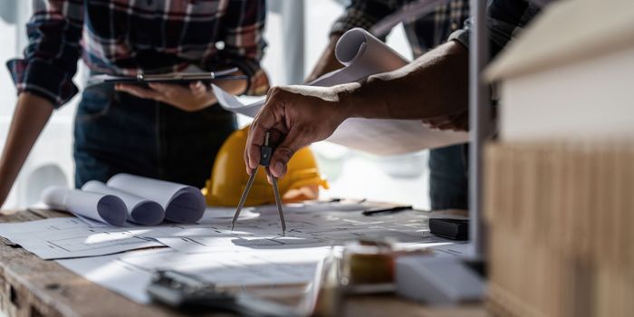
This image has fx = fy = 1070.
Find the depth of the white paper roll @ 164,196. (in metres) Digits only.
=> 1.78
how much farther is the sleeve cuff @ 42,81 compared to the drafting compass @ 273,180
(in metres) Digits only.
=> 0.39
What's the z-distance of the clipboard from the camera? (in metres) Digits only.
=> 2.02
Depth-wise, how much farther is the rolled blueprint @ 364,129 than the surface at 464,233? (in metres) Digits only.
=> 0.31
Looking at this photo, is the surface at 604,61 or the surface at 229,56 farther from where the picture was taken?
=> surface at 229,56
